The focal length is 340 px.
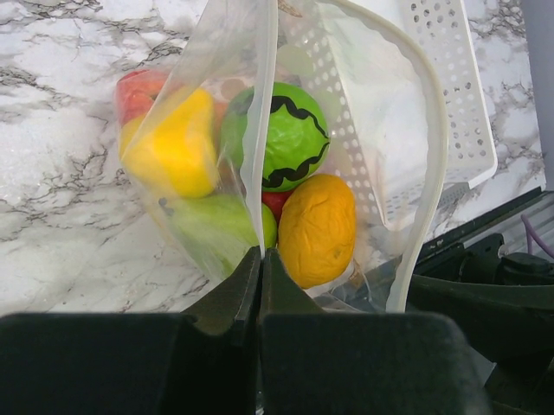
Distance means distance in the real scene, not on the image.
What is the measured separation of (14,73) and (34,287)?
7.17 inches

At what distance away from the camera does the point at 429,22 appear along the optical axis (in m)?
0.43

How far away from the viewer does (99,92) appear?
1.013ft

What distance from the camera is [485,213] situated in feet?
1.84

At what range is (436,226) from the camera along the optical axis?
511mm

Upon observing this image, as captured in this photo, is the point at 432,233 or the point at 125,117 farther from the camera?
the point at 432,233

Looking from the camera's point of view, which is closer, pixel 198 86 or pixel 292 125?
pixel 292 125

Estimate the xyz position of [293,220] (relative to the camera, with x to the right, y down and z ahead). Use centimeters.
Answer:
(1.0, 0.6, 24.1)

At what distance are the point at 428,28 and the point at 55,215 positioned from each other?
483 mm

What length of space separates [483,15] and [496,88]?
0.12 m

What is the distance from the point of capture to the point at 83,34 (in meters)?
0.30

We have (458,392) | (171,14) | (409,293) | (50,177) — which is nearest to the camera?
(458,392)

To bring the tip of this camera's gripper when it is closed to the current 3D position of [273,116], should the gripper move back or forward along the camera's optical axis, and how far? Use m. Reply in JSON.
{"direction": "forward", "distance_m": 0.069}

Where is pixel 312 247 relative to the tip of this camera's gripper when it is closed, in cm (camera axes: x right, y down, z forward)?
(2.9, 0.6, 8.4)

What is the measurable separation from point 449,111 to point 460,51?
7.7 centimetres

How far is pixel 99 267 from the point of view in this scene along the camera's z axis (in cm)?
31.3

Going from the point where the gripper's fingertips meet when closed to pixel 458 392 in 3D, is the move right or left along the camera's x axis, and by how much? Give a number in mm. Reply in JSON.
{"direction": "right", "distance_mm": 22}

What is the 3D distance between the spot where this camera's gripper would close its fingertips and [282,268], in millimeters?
35

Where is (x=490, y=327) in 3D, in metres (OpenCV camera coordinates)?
(0.120, 0.066, 0.191)

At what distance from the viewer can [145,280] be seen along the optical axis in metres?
0.33

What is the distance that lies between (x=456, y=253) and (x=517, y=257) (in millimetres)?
86

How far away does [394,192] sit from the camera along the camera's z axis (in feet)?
1.50

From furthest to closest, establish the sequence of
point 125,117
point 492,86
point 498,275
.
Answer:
1. point 492,86
2. point 498,275
3. point 125,117

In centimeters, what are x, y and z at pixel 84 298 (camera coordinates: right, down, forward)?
(-18.0, 8.0, 30.9)

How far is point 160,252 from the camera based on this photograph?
0.34 m

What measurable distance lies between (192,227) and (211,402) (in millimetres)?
186

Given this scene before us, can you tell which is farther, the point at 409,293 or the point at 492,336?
the point at 409,293
